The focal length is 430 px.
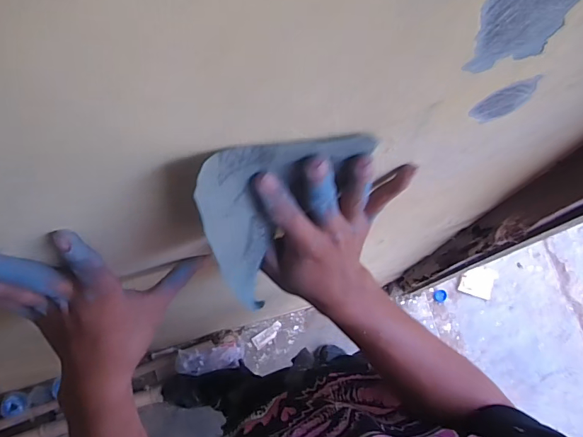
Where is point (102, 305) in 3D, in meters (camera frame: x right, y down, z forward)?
(-0.130, 0.061, 0.310)

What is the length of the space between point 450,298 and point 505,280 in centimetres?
19.3

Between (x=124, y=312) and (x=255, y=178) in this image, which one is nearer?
(x=255, y=178)

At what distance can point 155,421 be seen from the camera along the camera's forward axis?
1256 millimetres

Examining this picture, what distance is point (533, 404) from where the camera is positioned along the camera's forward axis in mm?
1241

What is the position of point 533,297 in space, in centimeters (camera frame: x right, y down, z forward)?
(81.4, 26.5, 138.4)

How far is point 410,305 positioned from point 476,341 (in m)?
0.234

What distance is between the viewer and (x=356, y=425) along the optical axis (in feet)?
1.190

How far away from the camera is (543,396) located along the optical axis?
4.186 ft

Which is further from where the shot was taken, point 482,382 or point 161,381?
point 161,381

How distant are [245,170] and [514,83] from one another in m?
0.141

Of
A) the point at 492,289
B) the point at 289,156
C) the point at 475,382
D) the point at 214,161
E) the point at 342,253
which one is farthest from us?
the point at 492,289

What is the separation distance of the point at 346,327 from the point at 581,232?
4.705ft

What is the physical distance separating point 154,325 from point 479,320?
1.283 metres

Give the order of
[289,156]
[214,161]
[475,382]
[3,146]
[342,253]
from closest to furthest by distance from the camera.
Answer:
[214,161] → [289,156] → [342,253] → [475,382] → [3,146]

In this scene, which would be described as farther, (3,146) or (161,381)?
(161,381)

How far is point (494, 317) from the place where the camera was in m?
1.359

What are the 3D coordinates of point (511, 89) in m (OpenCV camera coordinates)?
(0.111, -0.065, 0.209)

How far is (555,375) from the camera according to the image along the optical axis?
1.342m

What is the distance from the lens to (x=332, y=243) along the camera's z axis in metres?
0.299

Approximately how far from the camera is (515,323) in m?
1.363

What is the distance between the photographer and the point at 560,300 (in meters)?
1.400

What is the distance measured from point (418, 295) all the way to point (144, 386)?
87.5 cm
